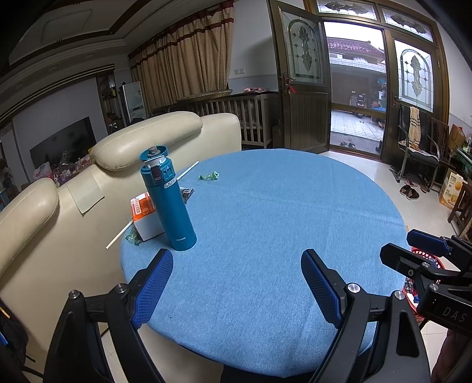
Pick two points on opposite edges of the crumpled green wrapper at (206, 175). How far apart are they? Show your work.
Actual size ≈ 8.3 cm
Edge pixels: (198, 176), (219, 175)
Size in pixels = √((219 − 198)² + (176 − 175)²) = 21 px
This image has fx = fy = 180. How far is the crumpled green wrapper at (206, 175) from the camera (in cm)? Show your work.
Distance from the camera = focal length × actual size ÷ size in pixels = 180 × 8.3 ÷ 21 = 71.1 cm
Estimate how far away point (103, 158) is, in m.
0.491
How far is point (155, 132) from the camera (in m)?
0.621
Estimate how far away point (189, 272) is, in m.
0.351
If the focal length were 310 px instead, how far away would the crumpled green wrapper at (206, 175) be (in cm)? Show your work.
Distance from the camera = focal length × actual size ÷ size in pixels = 310 × 8.3 ÷ 21 = 122.5 cm
